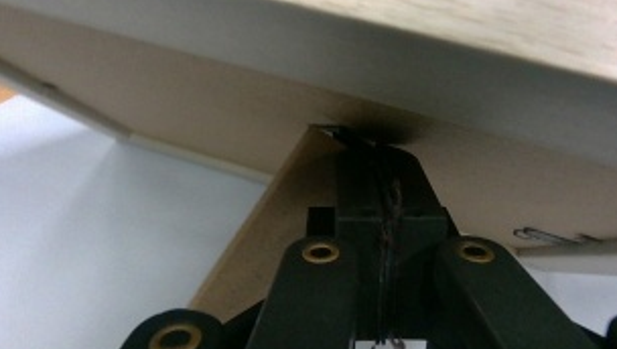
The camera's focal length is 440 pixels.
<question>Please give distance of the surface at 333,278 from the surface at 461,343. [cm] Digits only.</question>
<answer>2.2</answer>
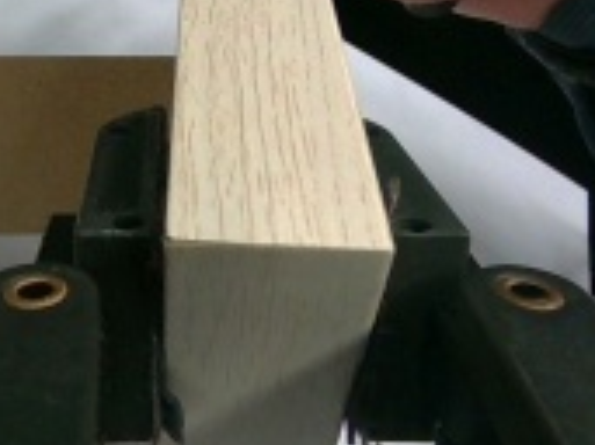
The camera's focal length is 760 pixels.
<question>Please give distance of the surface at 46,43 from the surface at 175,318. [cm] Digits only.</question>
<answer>34.0</answer>
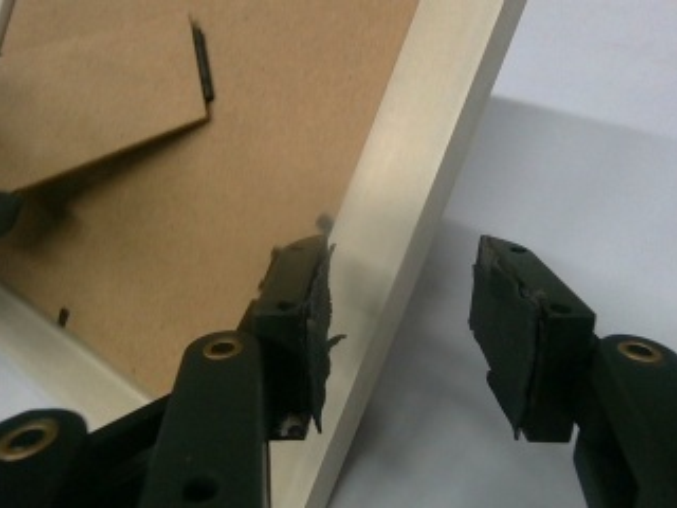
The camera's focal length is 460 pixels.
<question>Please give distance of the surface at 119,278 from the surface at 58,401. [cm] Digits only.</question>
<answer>5.1</answer>
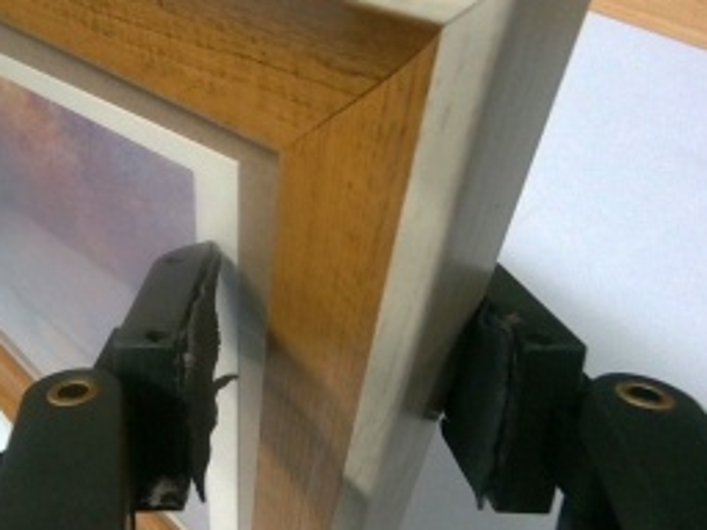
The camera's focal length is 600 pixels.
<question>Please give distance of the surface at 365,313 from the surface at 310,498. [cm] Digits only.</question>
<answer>3.9</answer>
